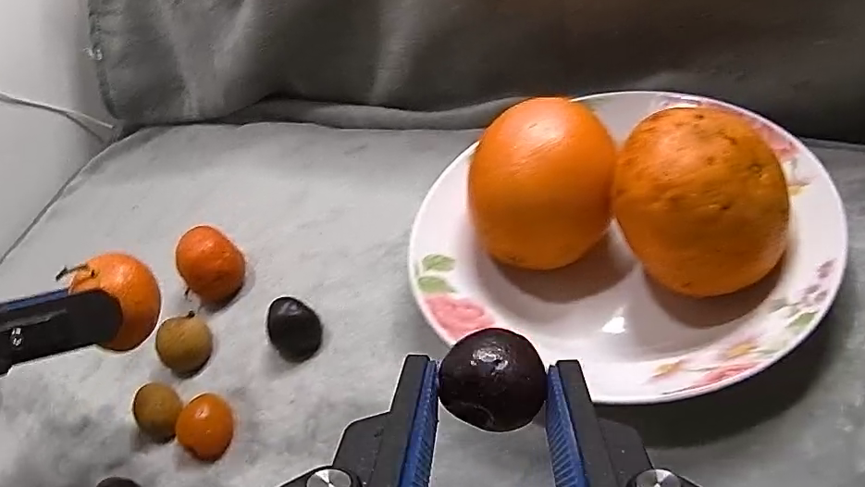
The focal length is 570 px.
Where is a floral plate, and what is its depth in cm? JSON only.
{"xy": [814, 314], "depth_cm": 16.6}
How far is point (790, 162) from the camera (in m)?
0.226
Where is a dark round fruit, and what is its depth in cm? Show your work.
Position in the image: (490, 380)
Opposite edges: (492, 328), (492, 431)
Size in the image = 431 - 328 = 103 px
True size ~ 2.3 cm
Distance = focal length * true size / size in the image = 570 * 2.3 / 103 = 12.7 cm
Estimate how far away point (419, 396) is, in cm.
10.5
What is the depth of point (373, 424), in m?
0.098
